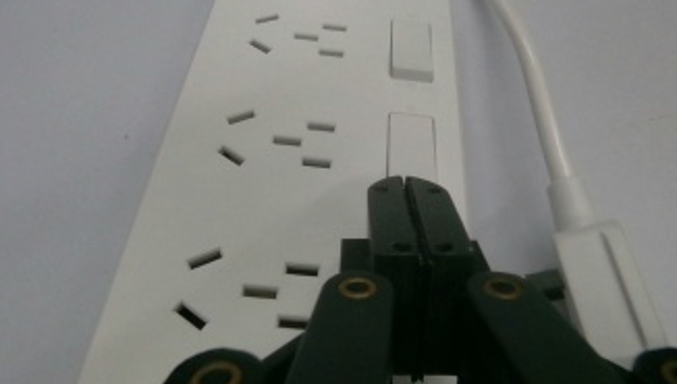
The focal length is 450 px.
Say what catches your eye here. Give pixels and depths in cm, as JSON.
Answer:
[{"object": "switch", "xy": [412, 144], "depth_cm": 12.7}, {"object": "strip", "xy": [273, 140], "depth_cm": 12.7}, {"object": "plug", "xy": [605, 277], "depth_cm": 10.1}]

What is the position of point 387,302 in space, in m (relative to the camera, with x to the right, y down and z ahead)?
(0.007, 0.017, 0.068)

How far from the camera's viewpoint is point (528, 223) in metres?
0.14

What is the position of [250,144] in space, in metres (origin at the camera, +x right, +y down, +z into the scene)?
(-0.024, -0.013, 0.125)

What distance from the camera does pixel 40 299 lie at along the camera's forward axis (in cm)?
12.3

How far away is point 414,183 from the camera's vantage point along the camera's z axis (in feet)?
0.32

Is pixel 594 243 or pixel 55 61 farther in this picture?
pixel 55 61

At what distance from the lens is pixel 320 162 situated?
0.408 ft

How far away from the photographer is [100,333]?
0.319ft

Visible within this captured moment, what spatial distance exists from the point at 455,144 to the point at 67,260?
0.12 meters

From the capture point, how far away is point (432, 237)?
3.12 inches

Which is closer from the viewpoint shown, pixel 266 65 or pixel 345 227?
pixel 345 227

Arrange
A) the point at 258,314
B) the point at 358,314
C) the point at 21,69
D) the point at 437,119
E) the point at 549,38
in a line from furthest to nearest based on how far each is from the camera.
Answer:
the point at 549,38 > the point at 21,69 > the point at 437,119 > the point at 258,314 > the point at 358,314

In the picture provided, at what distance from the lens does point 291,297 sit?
0.340 ft

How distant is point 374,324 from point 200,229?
0.06 metres

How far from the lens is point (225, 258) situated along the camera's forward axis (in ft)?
0.35

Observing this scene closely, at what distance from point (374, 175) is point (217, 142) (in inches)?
1.74

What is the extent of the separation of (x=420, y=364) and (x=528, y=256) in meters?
0.08
